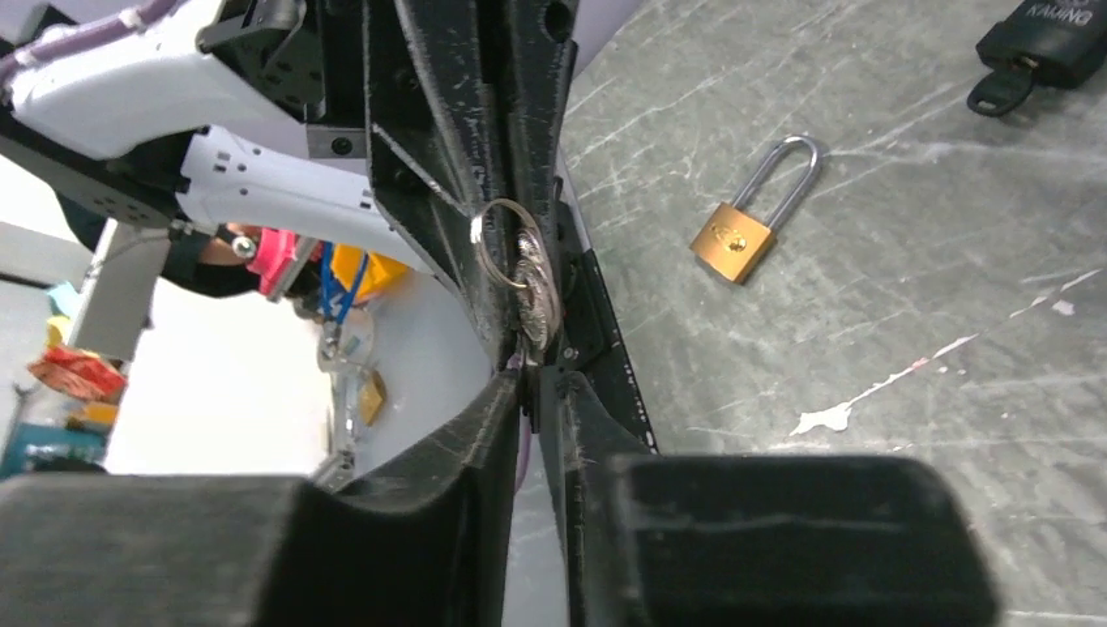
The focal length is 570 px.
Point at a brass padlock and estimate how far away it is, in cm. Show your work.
Location: (731, 242)
Edges: (712, 266), (813, 139)
Size in pixels = √((813 − 712)² + (266 − 139)²) = 162 px
Actual size ≈ 11.7 cm
Depth = focal length × actual size / size in pixels = 570 × 11.7 / 162 = 41.2 cm
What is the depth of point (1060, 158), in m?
0.30
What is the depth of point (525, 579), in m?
0.49
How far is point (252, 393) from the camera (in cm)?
264.4
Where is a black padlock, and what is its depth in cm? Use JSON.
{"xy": [1043, 48], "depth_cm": 29.6}
